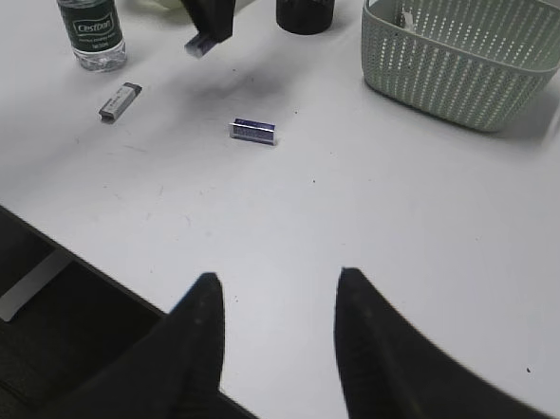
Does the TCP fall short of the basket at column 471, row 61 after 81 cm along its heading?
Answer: no
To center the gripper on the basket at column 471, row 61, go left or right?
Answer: right
